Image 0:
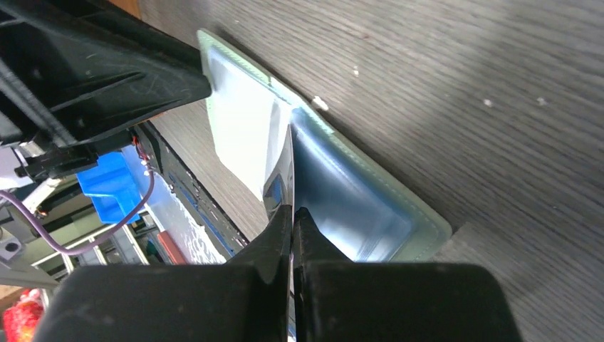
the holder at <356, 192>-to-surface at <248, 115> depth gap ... 0.048 meters.
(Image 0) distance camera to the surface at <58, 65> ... 0.147 meters.
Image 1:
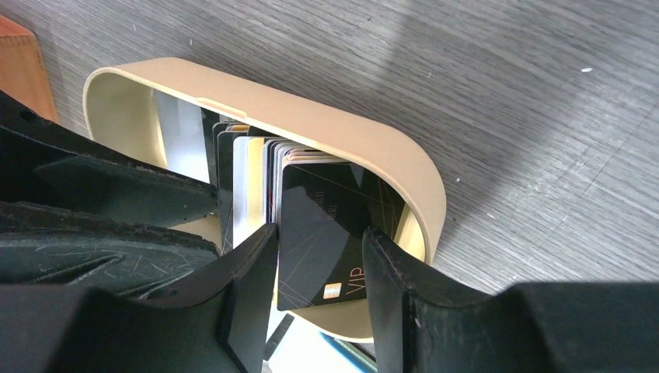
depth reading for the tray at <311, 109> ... 0.141 meters.
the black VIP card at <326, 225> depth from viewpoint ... 0.143 meters.
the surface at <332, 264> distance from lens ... 0.155 meters.
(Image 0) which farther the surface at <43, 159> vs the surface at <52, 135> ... The surface at <43, 159>.
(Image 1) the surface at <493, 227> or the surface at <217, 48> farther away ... The surface at <217, 48>.
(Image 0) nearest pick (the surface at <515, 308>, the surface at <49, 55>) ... The surface at <515, 308>.
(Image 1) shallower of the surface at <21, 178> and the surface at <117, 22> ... The surface at <21, 178>.
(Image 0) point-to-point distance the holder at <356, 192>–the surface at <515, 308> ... 0.065 meters.
